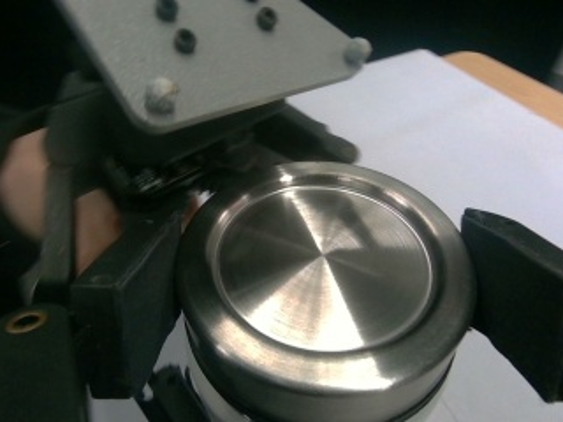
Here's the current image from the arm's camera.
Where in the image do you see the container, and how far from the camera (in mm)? (213, 387), 78 mm
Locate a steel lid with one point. (324, 271)
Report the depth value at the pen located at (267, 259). can't see any pen
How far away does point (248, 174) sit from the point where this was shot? ~97 mm
